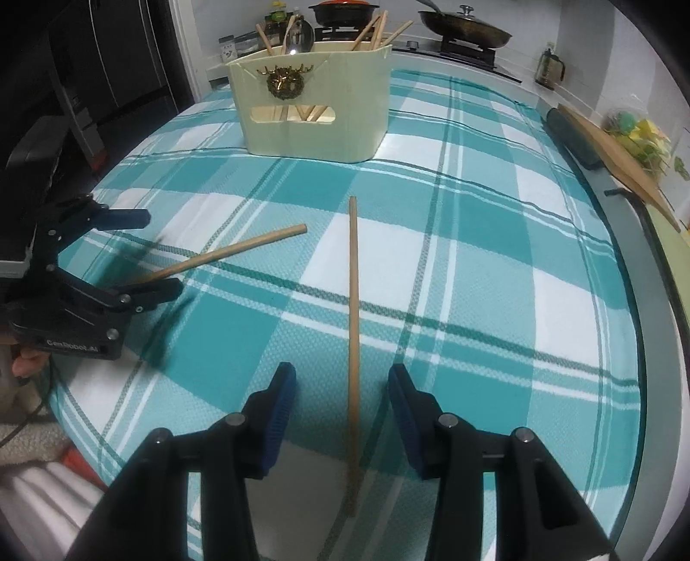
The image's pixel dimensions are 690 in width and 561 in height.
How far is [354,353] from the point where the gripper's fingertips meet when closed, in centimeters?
2.6

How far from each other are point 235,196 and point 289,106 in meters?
0.10

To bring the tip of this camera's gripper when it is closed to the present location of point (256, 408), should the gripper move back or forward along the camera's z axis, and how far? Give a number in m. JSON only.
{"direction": "back", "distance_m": 0.041}

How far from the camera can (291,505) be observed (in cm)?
11.0

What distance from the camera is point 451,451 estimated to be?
0.06m

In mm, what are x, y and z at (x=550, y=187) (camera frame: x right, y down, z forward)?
(269, -142, 237)

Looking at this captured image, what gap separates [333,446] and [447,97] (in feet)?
1.92

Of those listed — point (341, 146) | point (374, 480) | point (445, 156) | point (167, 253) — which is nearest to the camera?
point (374, 480)

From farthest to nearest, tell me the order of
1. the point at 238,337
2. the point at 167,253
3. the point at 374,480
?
the point at 167,253
the point at 238,337
the point at 374,480

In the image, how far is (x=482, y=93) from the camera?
42.3 centimetres

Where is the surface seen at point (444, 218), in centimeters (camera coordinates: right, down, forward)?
(8.9, -6.8, 20.7)

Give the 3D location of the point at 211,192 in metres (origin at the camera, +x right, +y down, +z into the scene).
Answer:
(-0.137, -0.113, 0.241)

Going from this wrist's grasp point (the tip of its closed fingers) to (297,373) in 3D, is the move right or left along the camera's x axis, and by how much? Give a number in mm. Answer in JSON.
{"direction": "left", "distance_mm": 26}

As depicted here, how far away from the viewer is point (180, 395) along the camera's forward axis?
141 millimetres

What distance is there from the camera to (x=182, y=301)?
0.580 ft

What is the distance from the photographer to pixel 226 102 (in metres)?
0.42

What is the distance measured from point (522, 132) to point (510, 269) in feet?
1.20

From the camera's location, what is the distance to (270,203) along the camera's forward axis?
8.85 inches

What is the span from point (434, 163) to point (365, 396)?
24.6 cm

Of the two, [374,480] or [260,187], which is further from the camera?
[260,187]

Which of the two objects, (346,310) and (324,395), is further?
(346,310)

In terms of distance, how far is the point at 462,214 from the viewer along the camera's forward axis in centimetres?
20.9

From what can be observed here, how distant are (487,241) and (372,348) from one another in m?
0.14

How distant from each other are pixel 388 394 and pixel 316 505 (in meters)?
0.07

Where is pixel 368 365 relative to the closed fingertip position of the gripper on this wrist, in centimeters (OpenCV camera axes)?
(1.5, 0.3, 2.1)

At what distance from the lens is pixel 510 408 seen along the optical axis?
0.13 m

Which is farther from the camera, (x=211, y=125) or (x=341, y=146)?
(x=211, y=125)
